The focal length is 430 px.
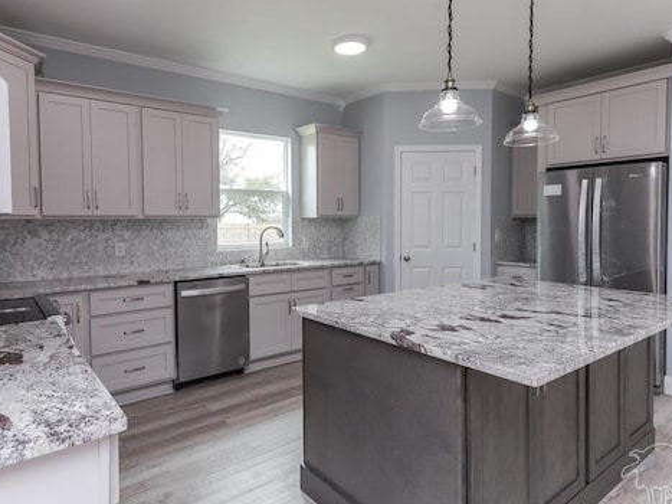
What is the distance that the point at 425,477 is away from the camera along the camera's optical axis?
5.28ft

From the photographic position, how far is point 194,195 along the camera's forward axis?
3648mm

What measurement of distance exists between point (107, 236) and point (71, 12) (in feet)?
5.39

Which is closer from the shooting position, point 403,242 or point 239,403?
point 239,403

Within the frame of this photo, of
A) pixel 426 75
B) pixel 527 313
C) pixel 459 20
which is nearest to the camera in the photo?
pixel 527 313

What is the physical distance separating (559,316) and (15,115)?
323cm

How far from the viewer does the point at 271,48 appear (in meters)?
3.44

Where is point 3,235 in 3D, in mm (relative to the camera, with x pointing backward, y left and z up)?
(-3035, 2393, 122)

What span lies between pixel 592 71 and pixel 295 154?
294 cm

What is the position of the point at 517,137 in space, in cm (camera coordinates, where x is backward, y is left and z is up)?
(-251, -104, 66)

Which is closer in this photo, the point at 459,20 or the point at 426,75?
the point at 459,20

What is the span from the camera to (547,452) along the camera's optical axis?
1.81 metres

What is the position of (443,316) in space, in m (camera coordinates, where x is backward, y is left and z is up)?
(-1.90, -0.46, -0.27)

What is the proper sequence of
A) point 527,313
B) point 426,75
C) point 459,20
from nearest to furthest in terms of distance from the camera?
point 527,313 < point 459,20 < point 426,75

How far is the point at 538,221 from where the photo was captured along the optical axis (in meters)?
3.96

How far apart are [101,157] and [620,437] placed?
3.69m

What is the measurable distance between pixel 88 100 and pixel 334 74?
7.07 feet

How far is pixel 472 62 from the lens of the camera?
151 inches

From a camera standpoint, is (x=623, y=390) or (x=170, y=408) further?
(x=170, y=408)

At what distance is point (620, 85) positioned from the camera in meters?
3.50

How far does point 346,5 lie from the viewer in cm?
276

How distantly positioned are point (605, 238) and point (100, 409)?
3.70 metres

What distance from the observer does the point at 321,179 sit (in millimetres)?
4478
